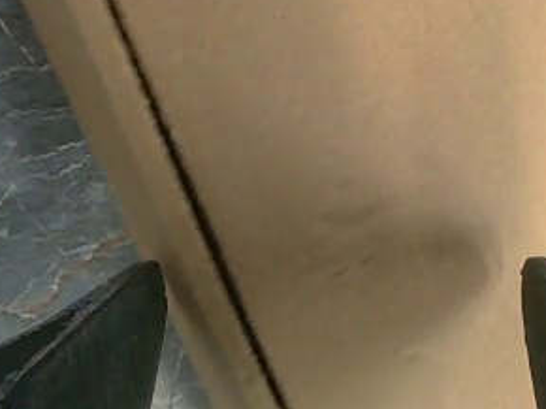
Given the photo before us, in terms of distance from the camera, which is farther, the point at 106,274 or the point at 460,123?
the point at 106,274

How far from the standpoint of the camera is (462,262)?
14.7cm

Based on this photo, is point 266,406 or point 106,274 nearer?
point 266,406

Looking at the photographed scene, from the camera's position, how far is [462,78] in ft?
0.46

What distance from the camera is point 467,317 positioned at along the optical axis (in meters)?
0.15

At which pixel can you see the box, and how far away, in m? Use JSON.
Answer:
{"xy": [484, 16], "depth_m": 0.138}

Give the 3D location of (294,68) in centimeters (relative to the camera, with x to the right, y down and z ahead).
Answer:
(0.4, -2.3, 12.4)

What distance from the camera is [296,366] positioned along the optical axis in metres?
0.14

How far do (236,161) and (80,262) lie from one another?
0.07 metres

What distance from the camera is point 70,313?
0.395ft

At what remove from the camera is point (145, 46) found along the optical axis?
0.374 feet

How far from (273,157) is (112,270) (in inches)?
2.82

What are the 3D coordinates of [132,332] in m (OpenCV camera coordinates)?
(-0.024, 0.022, 0.132)

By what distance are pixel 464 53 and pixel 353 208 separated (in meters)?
0.04

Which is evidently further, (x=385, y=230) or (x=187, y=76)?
(x=385, y=230)

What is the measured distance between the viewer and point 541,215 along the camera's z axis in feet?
0.51

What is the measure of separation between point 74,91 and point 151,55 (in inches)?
1.84

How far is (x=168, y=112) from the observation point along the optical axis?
11.7cm
